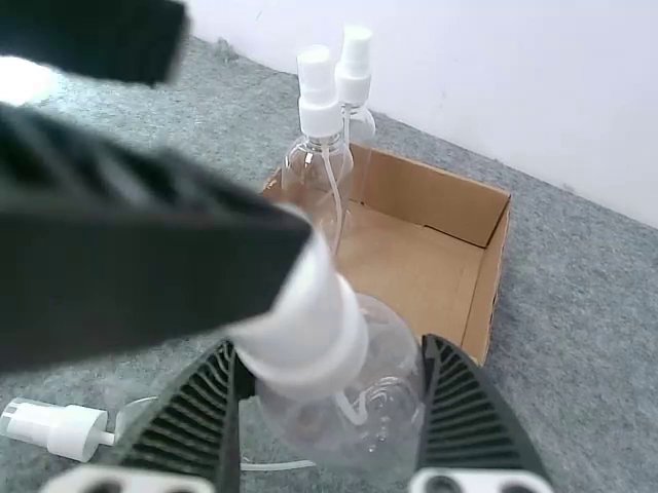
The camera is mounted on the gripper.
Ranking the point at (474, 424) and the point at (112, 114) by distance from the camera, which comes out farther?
The point at (112, 114).
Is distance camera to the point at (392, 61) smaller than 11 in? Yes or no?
No.
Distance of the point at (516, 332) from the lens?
14.9 in.
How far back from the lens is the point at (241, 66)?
24.9 in.
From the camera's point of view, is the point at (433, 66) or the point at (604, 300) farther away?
The point at (433, 66).
